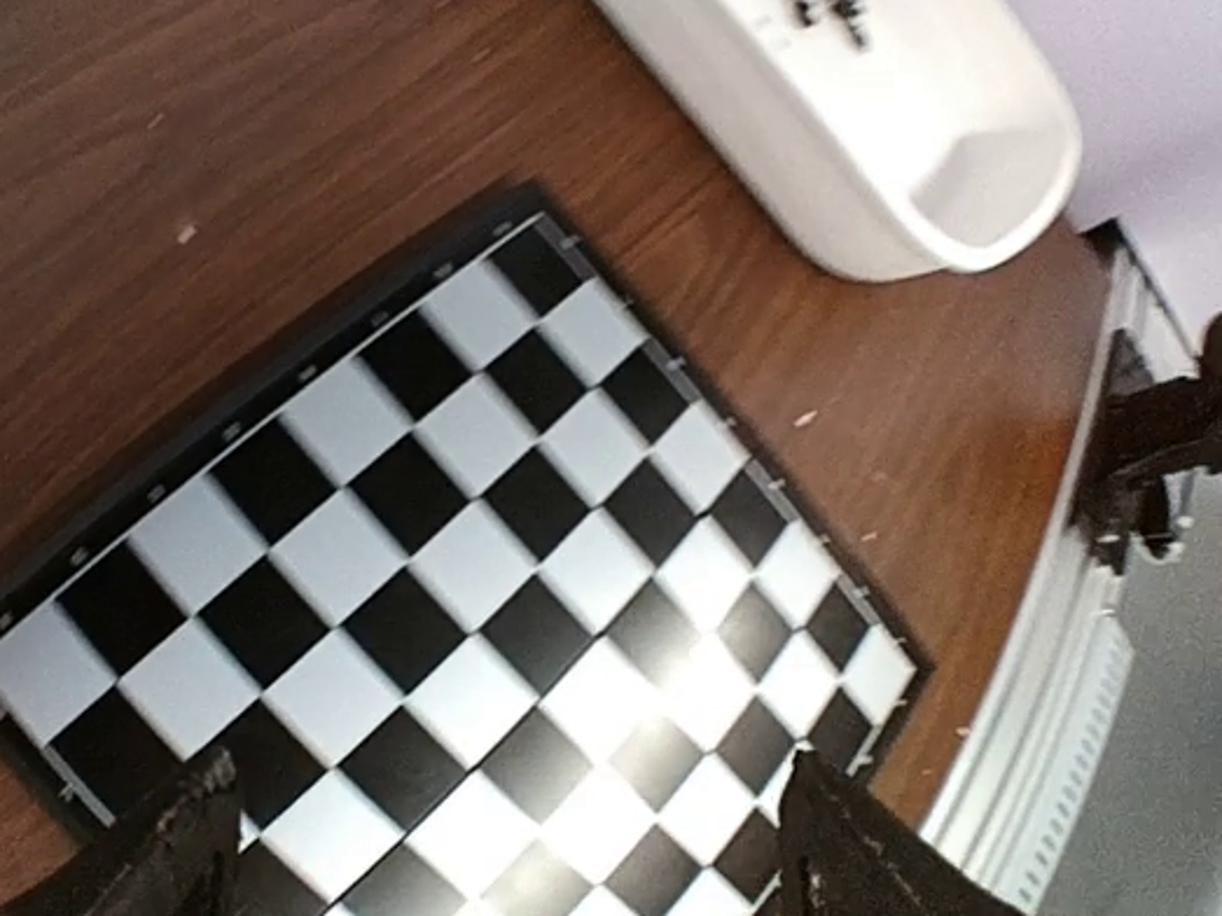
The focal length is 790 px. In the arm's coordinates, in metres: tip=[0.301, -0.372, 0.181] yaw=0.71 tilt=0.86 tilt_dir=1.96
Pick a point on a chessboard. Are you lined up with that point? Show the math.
Chessboard: at (508, 615)
Going straight down, the gripper lands at: (348, 734)
Error right in the picture: about 0.051 m
Error up in the picture: about 0.041 m
Picture right, in the arm's axes = (cos(yaw), sin(yaw)) = (cos(0.71), sin(0.71)) = (0.758, 0.652)
Picture up, in the arm's axes = (-sin(yaw), cos(yaw)) = (-0.652, 0.758)
Move = error right * picture right + error up * picture up = 0.051 * (0.758, 0.652) + 0.041 * (-0.652, 0.758) = (0.012, 0.064) m
New position = tip + move = (0.301, -0.372) + (0.012, 0.064) = (0.313, -0.308) m
Distance to move = sqrt(0.012^2 + 0.064^2) = 0.065 m
Lined up (within 0.02 m)? 0.065 >= 0.02, so no
